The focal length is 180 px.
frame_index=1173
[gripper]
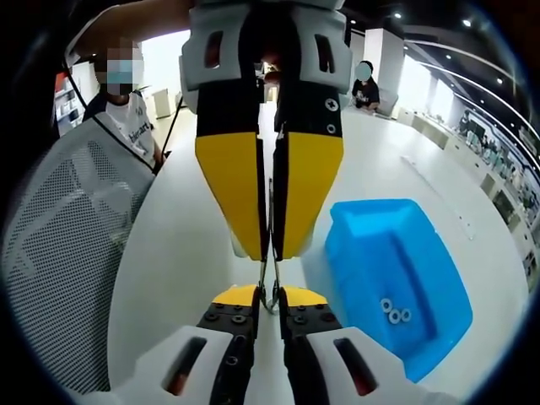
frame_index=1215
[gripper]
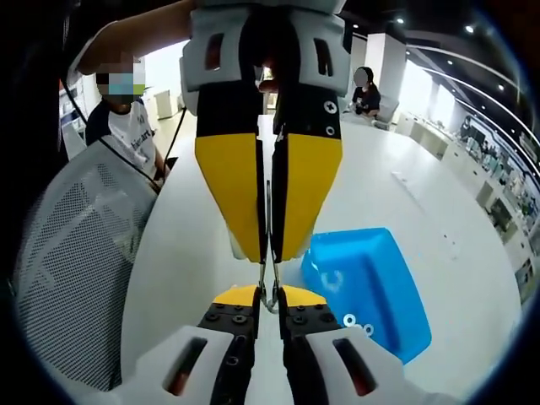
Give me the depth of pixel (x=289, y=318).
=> approx. 6.9 cm
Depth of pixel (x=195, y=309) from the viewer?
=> approx. 16.5 cm
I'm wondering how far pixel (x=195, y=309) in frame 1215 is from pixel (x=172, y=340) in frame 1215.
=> approx. 14.8 cm
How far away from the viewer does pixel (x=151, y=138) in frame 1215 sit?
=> approx. 69.2 cm
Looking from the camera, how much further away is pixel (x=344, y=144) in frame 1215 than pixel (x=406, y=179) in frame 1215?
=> approx. 11.2 cm
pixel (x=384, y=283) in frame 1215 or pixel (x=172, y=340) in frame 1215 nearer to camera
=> pixel (x=172, y=340) in frame 1215
